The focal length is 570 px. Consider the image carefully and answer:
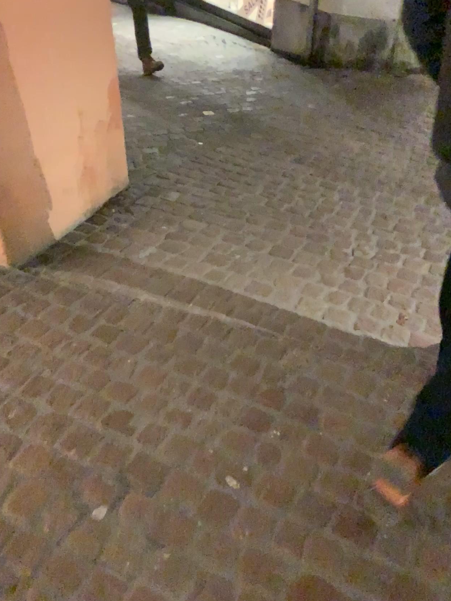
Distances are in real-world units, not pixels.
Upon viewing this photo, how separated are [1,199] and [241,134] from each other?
6.56 feet

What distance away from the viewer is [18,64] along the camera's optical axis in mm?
2021

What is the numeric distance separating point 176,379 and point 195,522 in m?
0.51

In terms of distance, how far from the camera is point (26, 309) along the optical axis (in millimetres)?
2070

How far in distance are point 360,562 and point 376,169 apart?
2.51 metres

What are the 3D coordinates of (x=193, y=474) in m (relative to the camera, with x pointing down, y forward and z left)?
(0.47, 1.54, 0.09)

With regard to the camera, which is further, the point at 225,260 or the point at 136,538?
the point at 225,260

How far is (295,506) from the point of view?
1.48 meters

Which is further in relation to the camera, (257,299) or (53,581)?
(257,299)

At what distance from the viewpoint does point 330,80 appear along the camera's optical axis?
4.91m

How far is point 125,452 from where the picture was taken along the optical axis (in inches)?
62.5

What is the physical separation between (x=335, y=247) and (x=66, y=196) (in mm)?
1233

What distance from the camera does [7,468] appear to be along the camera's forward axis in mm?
1518

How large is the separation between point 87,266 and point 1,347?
57 cm

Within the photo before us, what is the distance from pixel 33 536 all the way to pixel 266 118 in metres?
3.33

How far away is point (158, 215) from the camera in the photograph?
2764 millimetres

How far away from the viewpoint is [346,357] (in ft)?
6.51

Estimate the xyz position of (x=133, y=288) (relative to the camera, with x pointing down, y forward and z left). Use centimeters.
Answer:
(-5, 224, 36)

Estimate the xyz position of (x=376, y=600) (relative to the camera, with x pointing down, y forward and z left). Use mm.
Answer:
(681, 1295, -342)

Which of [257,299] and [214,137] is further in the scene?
[214,137]

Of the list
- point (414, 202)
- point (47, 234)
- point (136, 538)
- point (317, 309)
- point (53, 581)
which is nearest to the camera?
point (53, 581)

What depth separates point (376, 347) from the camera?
2.05 m

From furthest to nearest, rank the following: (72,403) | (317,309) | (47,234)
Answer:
1. (47,234)
2. (317,309)
3. (72,403)
